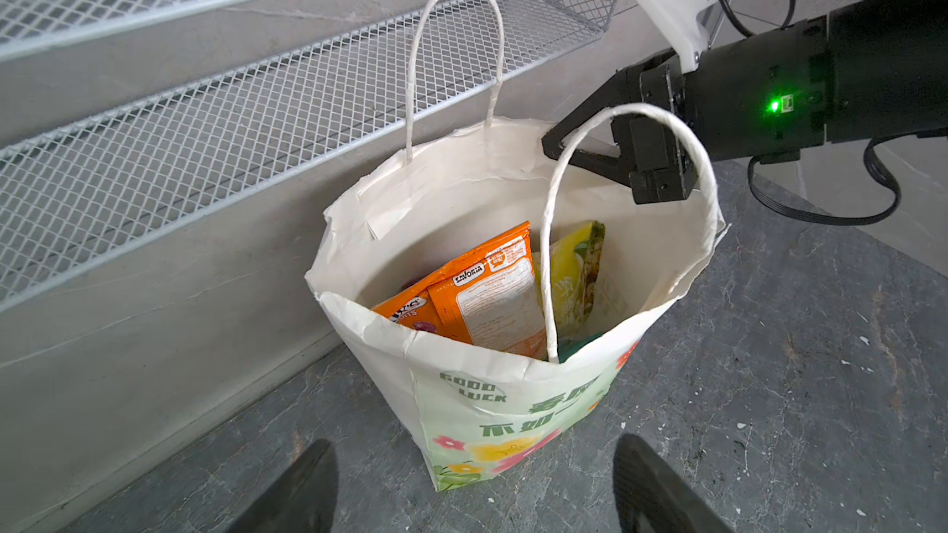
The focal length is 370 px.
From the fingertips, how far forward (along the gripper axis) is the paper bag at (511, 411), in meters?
0.075 m
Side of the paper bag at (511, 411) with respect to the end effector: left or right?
Right
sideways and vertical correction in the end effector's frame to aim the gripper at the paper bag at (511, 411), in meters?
Right: 0.019 m, then down: 0.069 m
